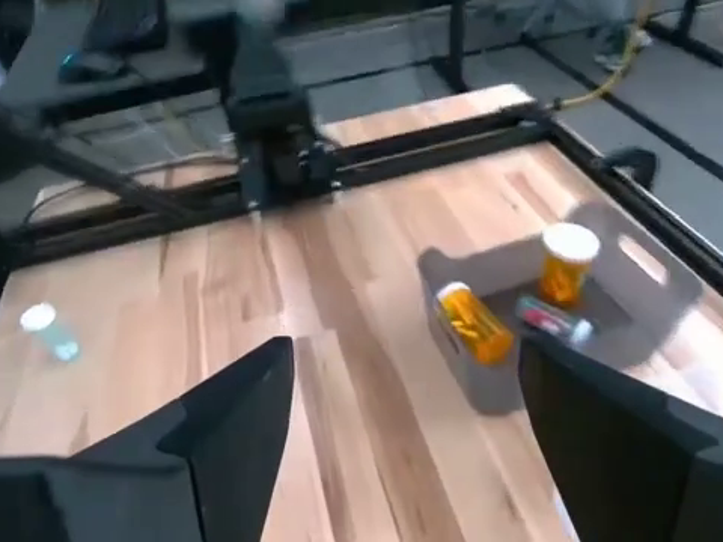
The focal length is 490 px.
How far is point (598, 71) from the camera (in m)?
2.73
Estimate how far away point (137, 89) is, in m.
0.85
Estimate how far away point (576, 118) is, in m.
2.41
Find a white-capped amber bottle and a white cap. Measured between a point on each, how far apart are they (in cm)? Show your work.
White-capped amber bottle: pixel (485, 336), depth: about 41.5 cm
White cap: pixel (573, 243), depth: about 43.9 cm
Difference across the image: about 11.7 cm
Depth difference = 43.9 - 41.5 = 2.4 cm
Total distance = sqrt(difference across the image^2 + depth difference^2) = sqrt(11.7^2 + 2.4^2) = 11.9 cm
